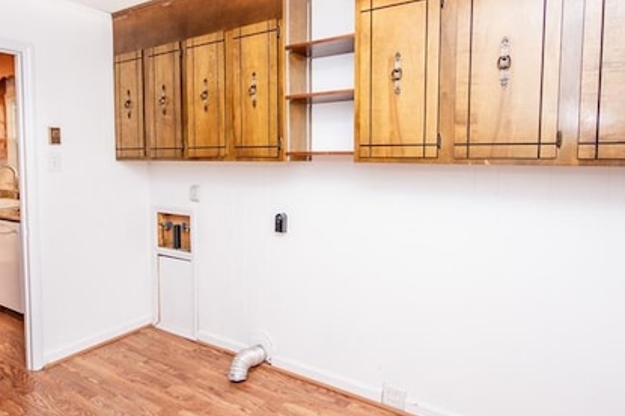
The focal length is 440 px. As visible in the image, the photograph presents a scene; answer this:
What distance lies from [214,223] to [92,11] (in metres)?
1.72

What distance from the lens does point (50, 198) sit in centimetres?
276

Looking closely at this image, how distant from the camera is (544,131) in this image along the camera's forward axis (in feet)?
5.78

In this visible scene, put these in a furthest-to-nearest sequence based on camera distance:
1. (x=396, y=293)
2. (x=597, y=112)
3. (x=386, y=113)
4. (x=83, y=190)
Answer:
(x=83, y=190) → (x=396, y=293) → (x=386, y=113) → (x=597, y=112)

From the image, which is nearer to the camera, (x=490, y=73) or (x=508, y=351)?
(x=490, y=73)

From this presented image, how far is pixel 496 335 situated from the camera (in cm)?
222

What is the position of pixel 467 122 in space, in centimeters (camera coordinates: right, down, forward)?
(64, -36, 189)

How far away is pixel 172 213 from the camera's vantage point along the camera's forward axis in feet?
10.8

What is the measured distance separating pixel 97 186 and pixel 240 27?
1.56 meters

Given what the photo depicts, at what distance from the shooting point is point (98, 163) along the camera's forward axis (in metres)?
3.05

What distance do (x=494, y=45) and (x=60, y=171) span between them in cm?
265

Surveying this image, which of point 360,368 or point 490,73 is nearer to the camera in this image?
point 490,73

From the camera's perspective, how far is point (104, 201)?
122 inches

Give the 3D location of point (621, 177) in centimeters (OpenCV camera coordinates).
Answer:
(124, -13, 190)

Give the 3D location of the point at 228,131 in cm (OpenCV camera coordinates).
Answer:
(-51, -46, 258)

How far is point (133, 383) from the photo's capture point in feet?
8.67

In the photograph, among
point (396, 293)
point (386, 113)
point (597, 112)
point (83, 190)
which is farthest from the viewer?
point (83, 190)

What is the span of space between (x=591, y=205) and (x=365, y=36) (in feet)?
4.00

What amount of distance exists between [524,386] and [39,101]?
10.3 ft

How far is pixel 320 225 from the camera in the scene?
2656mm

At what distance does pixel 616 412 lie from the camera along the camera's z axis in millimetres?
2016

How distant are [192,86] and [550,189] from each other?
2037mm
